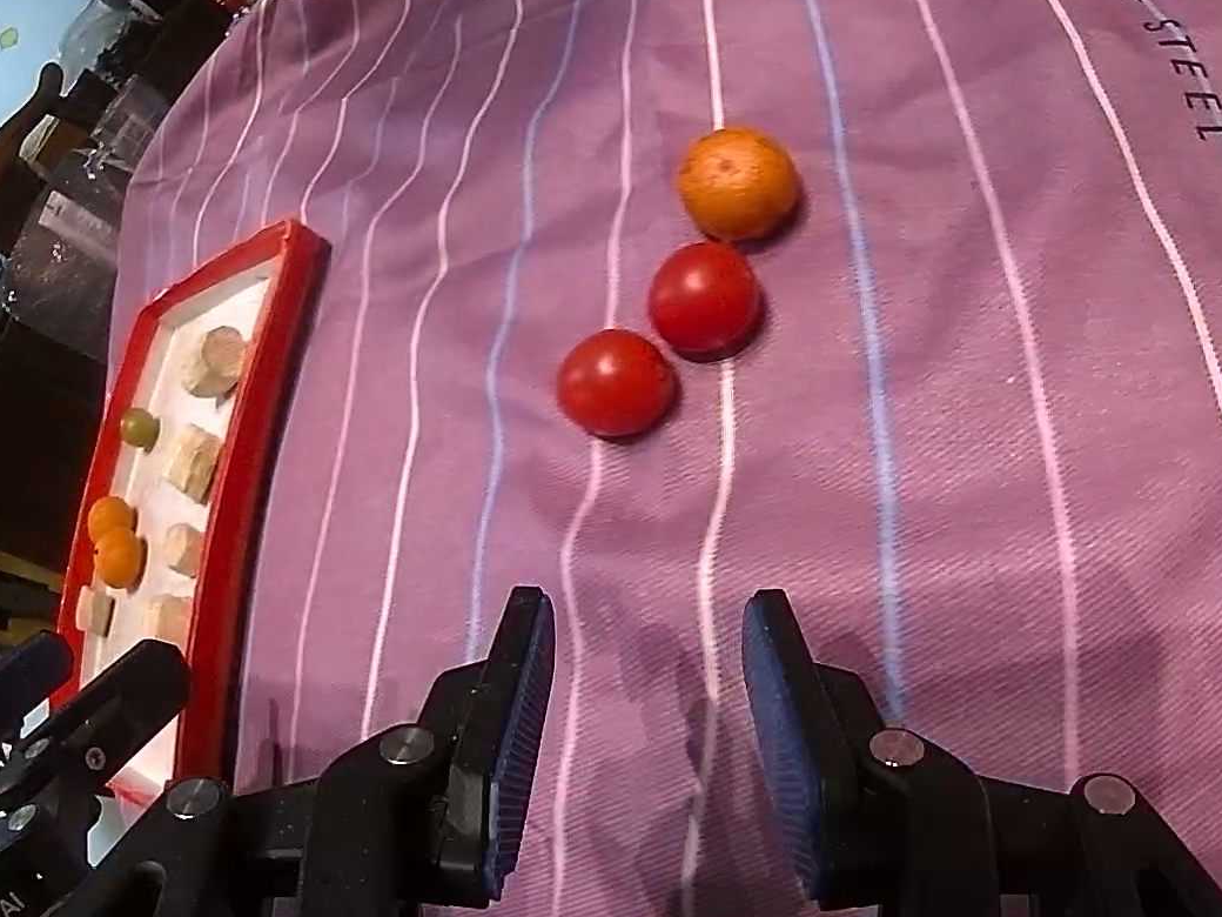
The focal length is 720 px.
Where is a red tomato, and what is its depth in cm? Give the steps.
Pixel: (615, 381)
Opposite edges: (576, 345), (655, 424)
Size in pixels = sqrt((655 - 576)**2 + (424 - 345)**2) = 112 px
Actual size ~ 3.2 cm
Distance from the camera = focal length * actual size / size in pixels = 720 * 3.2 / 112 = 20.6 cm
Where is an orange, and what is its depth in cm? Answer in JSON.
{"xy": [739, 185], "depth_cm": 20.3}
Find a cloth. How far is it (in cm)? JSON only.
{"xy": [1136, 423], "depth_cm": 14.4}
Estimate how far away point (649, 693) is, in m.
0.176
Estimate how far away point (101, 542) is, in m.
0.325
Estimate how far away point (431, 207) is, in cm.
30.7
